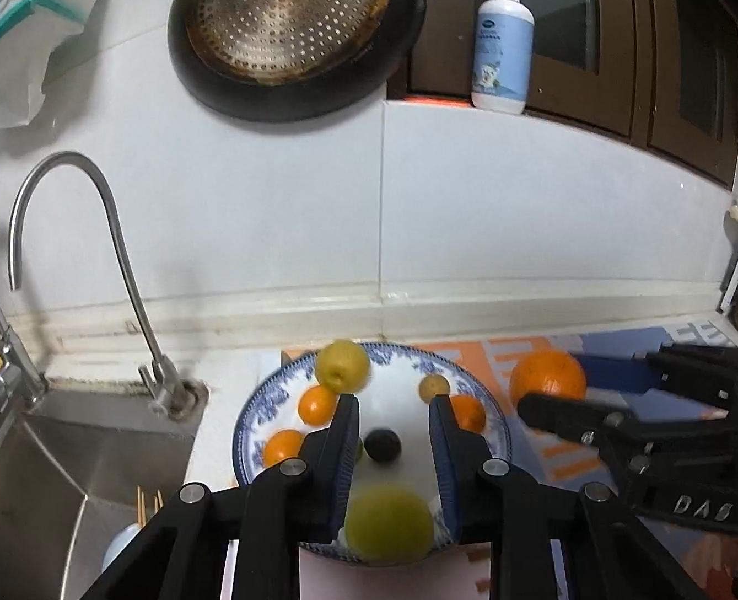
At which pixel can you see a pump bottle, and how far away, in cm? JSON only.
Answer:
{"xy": [502, 37], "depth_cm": 23.6}

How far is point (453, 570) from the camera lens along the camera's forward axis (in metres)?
0.15

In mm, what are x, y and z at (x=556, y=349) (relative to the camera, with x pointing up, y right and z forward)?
(-54, 212, 340)

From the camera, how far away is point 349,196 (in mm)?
307

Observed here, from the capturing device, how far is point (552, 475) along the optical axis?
8.20 inches

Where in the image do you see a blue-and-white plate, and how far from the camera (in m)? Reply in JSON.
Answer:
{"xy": [265, 401], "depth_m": 0.273}

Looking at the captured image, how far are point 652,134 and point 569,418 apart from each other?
0.51m

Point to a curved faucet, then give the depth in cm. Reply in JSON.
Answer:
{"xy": [122, 252], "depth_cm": 21.2}

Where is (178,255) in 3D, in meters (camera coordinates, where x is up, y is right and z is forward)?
(0.048, -0.201, 0.316)

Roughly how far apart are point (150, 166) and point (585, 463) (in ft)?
1.56

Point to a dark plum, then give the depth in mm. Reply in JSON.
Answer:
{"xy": [385, 445], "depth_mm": 224}

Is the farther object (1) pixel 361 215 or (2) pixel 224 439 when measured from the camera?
(1) pixel 361 215

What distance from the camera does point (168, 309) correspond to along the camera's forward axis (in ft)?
1.11

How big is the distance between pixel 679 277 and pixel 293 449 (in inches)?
24.35

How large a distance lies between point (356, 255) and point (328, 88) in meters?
0.16

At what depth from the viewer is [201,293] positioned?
1.118 ft

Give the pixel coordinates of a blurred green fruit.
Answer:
(389, 523)

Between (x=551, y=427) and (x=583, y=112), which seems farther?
(x=583, y=112)

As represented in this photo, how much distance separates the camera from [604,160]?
0.30 m

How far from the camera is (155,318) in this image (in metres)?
0.34

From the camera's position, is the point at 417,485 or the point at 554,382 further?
the point at 417,485

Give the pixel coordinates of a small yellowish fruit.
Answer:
(434,387)

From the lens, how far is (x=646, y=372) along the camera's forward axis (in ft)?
0.41
